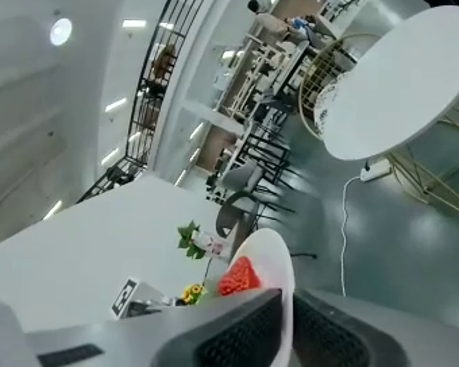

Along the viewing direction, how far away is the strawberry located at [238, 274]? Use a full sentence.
The distance from the camera to the strawberry located at [238, 274] comes out to 14 cm.
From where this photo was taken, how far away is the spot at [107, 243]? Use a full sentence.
The depth of the spot at [107, 243] is 269 cm.
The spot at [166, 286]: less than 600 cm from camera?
Yes
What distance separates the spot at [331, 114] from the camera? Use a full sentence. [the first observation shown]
In camera coordinates, the spot at [331, 114] has a depth of 59 cm.
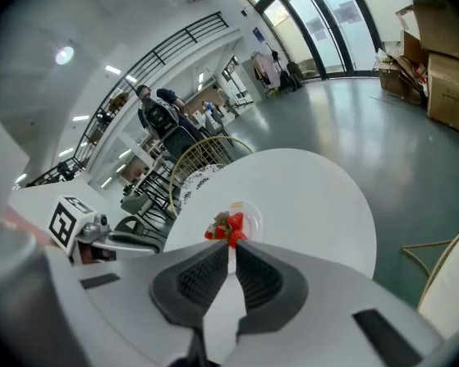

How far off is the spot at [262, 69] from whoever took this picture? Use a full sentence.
The spot at [262, 69] sits 291 cm from the camera.
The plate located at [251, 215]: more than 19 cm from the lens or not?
Yes
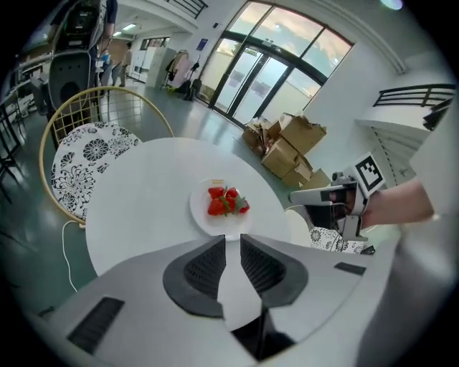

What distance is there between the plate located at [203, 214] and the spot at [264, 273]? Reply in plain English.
Straight-line distance, the plate located at [203, 214] to the spot at [264, 273]: 17 cm.
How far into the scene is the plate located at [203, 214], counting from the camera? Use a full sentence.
The distance from the camera to the plate located at [203, 214] comes out to 22 cm.
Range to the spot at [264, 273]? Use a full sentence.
From the lens, the spot at [264, 273] is about 7 cm away.
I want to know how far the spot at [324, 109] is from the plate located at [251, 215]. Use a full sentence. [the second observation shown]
Measured in 3D, the distance from the spot at [324, 109] to the plate located at [251, 215] is 234 cm.
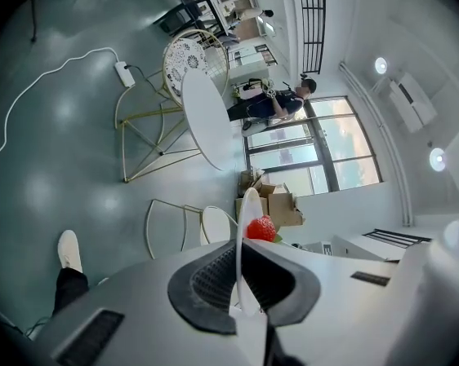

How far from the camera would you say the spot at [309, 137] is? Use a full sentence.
The depth of the spot at [309, 137] is 352 cm.
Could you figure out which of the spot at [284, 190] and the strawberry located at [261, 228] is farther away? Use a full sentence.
Between the spot at [284, 190] and the strawberry located at [261, 228], the more distant from the lens is the spot at [284, 190].
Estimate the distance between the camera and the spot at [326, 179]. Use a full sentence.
The z-distance from the camera to the spot at [326, 179] is 316 cm.
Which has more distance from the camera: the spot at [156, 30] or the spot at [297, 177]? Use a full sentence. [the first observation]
Between the spot at [297, 177] and the spot at [156, 30], the one lying at greater depth is the spot at [156, 30].
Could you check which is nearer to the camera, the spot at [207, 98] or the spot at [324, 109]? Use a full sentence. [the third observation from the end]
Depth-wise, of the spot at [207, 98] and the spot at [324, 109], the nearer is the spot at [324, 109].
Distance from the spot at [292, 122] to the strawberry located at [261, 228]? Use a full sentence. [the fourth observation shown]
Between the strawberry located at [261, 228] and the spot at [292, 122], the distance is 483 cm.
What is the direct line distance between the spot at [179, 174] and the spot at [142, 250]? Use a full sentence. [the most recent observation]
Going straight from the spot at [179, 174] to the spot at [142, 250] covers 76 cm.
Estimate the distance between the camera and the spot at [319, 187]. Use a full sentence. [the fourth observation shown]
From where the picture was taken, the spot at [319, 187] is about 324 cm away.
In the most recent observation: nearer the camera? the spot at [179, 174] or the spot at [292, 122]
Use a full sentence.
Between the spot at [292, 122] and the spot at [179, 174], the nearer to the camera turns out to be the spot at [179, 174].
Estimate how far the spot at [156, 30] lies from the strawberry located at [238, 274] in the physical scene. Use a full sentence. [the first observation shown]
The distance separating the strawberry located at [238, 274] and the spot at [156, 30] is roughly 593 cm.
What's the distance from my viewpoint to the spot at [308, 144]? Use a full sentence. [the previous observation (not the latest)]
The depth of the spot at [308, 144] is 212 cm.
